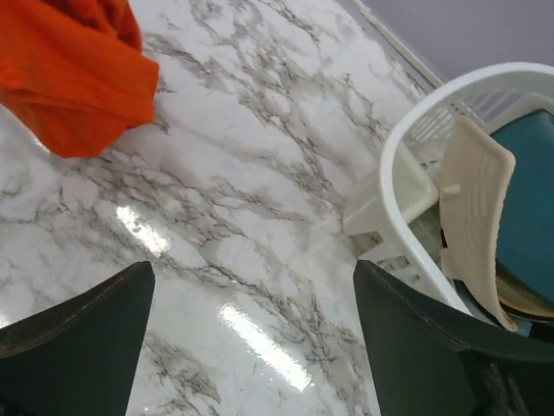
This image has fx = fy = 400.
Given pixel (200, 2) and pixel (23, 353), return the one closer to the camera. Answer in a sentence. Pixel (23, 353) is in front.
In this picture, how far from the camera is pixel (374, 183)? Round it. Tell me briefly. 38 centimetres or so.
What distance separates pixel (173, 379) from the camera? Round it. Tell me briefly. 41 centimetres or so.
Estimate depth: pixel (549, 118). Round it. Answer in a sentence. Pixel (549, 118) sits about 45 centimetres away.
what depth is pixel (39, 341) at
Round it. Answer in a sentence. The depth is 8 centimetres.
